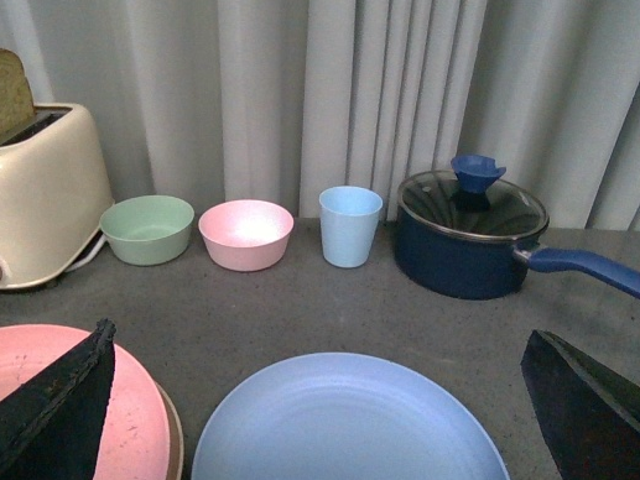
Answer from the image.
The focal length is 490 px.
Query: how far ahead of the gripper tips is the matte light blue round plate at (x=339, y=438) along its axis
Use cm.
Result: Approx. 17.6 centimetres.
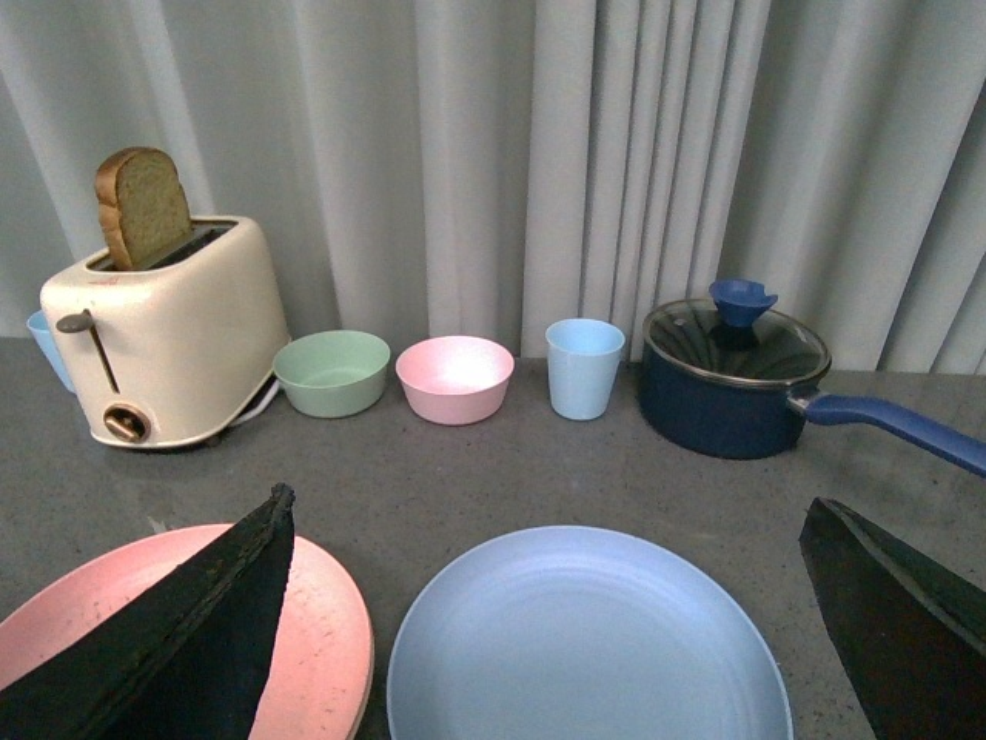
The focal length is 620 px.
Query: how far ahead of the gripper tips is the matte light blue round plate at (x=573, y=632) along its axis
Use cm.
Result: Approx. 17.8 centimetres.
